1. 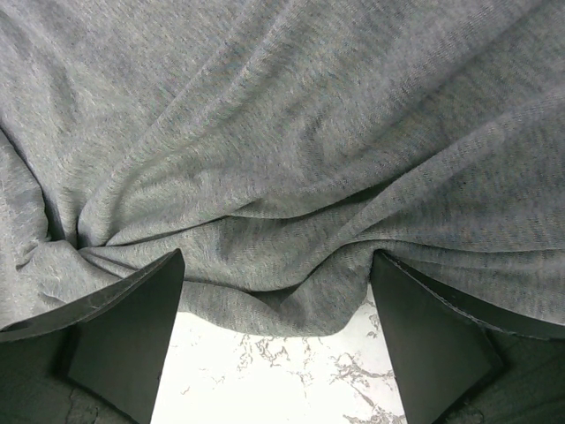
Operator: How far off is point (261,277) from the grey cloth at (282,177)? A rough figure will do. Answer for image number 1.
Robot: 5 cm
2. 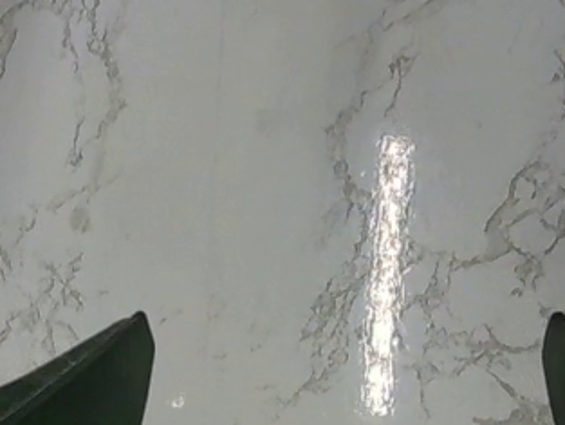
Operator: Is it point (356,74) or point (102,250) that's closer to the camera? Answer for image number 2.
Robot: point (356,74)
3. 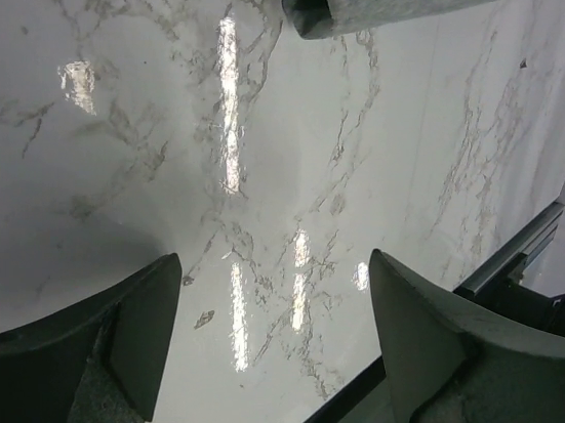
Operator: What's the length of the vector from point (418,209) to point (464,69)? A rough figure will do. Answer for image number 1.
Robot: 5 cm
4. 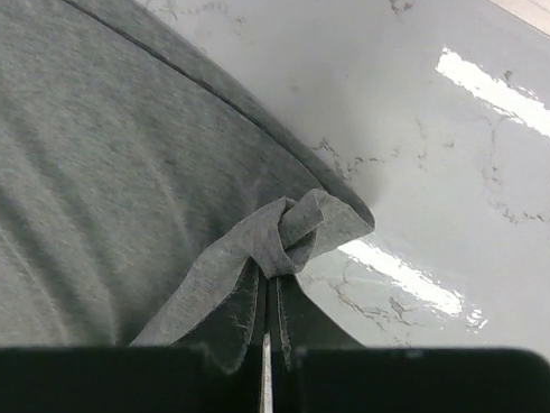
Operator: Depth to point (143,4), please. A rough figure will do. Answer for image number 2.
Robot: 33 cm
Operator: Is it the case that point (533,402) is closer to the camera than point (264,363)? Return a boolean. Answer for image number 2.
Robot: true
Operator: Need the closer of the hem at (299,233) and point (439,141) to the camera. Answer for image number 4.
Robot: the hem at (299,233)
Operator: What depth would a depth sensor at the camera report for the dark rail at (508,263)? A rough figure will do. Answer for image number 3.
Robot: 56 cm
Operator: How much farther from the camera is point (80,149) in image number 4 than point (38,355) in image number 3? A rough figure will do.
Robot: 20 cm
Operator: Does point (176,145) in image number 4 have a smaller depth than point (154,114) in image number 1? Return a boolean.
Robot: false
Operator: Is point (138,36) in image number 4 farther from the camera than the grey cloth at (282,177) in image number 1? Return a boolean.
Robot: true
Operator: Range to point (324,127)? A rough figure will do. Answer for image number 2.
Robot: 30 cm
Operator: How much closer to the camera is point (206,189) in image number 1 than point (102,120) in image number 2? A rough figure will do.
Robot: 19 cm
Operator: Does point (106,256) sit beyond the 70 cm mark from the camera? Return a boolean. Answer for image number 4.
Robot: false
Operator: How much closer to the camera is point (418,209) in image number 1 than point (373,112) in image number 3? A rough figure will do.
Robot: 8 cm
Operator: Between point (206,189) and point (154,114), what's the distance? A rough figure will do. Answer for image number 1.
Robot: 6 cm
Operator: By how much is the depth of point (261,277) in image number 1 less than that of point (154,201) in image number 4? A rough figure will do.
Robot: 9 cm
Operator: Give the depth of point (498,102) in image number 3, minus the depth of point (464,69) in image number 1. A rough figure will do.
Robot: 22 cm
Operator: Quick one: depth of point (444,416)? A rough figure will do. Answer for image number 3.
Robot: 8 cm
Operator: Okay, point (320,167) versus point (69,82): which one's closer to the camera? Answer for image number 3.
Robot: point (69,82)
